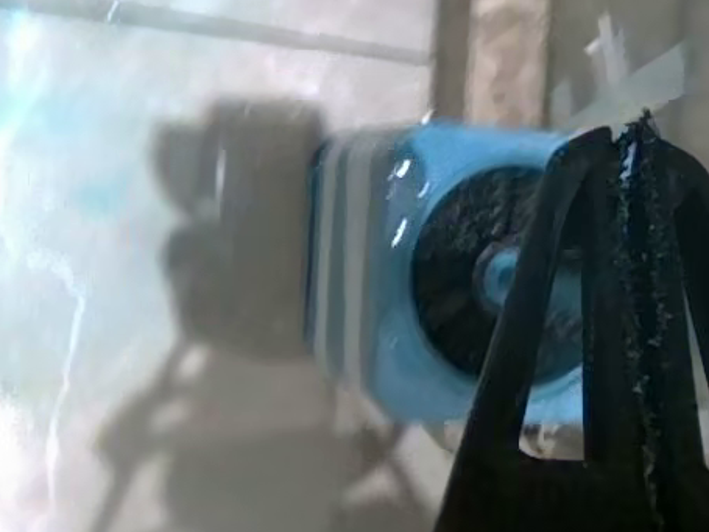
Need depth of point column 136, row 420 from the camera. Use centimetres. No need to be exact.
49 cm
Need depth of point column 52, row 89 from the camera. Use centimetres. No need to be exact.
47 cm
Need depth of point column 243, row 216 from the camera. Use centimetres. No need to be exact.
49 cm
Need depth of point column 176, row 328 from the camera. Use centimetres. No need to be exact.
49 cm
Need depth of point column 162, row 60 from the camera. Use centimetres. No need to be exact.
48 cm
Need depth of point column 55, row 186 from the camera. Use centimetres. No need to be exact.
47 cm
